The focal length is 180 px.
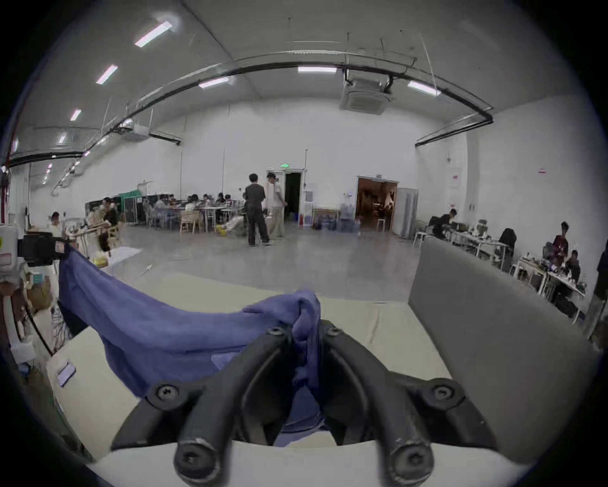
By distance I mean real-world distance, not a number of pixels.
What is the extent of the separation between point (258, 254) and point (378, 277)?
231.2cm

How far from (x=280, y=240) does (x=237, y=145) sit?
186.84 inches

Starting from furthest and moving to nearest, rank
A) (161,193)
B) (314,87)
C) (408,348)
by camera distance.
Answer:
(161,193) > (314,87) > (408,348)

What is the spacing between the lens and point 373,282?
2.68m

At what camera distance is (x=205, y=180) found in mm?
6776

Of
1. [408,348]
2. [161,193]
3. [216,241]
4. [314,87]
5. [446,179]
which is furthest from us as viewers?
[161,193]

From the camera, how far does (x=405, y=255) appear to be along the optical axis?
4017 mm

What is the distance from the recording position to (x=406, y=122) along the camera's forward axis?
5.38 m

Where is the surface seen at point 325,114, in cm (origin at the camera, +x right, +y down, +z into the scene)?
(82.9, -492.7, 571.6)

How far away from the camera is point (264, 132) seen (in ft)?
20.05

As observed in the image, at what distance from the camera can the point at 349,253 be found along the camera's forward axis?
398.2 centimetres

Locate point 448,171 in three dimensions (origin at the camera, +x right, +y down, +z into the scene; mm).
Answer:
(6137, -3043, 5594)

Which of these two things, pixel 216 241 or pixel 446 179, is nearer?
pixel 216 241

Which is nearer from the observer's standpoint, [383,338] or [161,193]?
[383,338]

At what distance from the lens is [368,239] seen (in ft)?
17.71

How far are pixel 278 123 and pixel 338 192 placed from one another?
3.62 metres

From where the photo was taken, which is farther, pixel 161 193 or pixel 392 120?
pixel 161 193

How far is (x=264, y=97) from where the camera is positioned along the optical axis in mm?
5672

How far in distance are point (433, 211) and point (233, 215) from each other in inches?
299.90

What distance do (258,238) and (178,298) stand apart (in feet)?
11.96

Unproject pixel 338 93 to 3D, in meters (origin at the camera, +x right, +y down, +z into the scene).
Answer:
(1.314, -5.637, 5.137)

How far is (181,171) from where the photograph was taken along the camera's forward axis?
6.73m

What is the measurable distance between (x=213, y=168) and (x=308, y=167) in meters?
4.02
